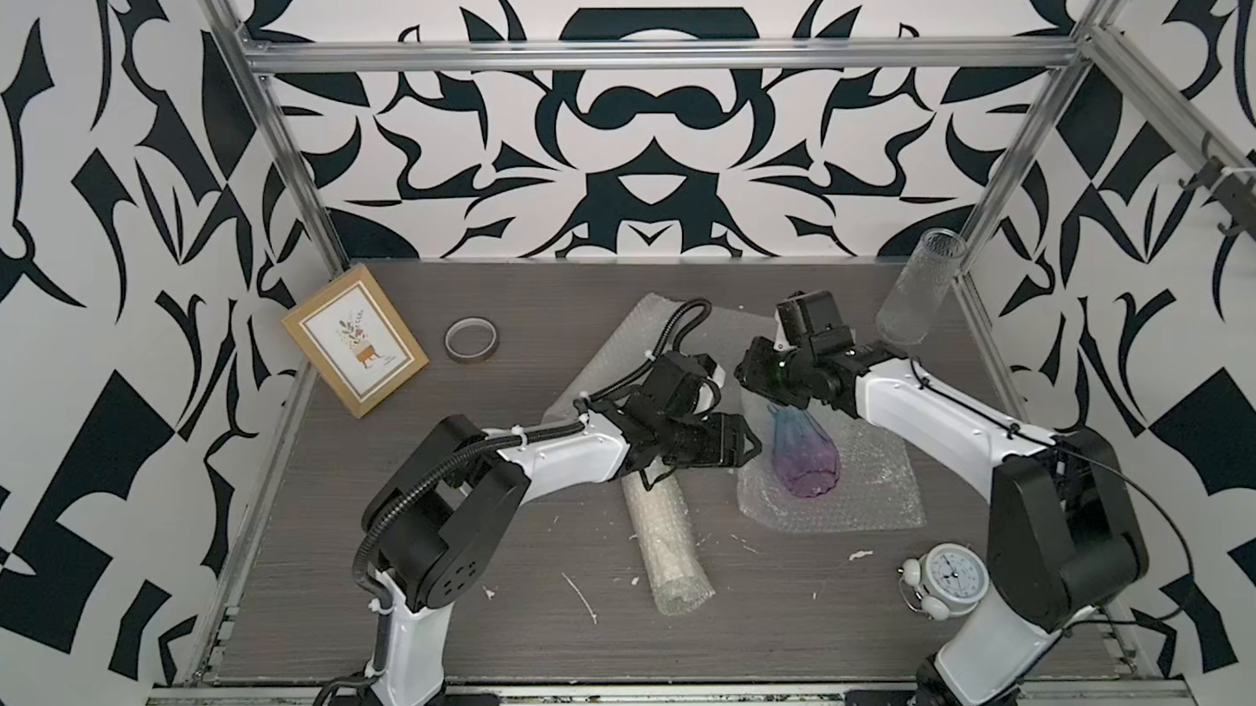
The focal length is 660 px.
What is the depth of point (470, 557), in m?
0.502
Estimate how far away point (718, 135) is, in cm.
106.6
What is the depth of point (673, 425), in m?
0.783
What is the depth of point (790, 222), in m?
1.211
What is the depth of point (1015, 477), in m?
0.478
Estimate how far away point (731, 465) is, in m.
0.809
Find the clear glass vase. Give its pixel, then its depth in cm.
(909, 307), 109.0 cm
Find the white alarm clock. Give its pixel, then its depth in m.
(950, 580), 0.826 m
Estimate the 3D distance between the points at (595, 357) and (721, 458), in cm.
28.8
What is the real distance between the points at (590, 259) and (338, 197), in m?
0.462
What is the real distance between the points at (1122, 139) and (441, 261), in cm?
109.7
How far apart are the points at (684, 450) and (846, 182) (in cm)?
61.9
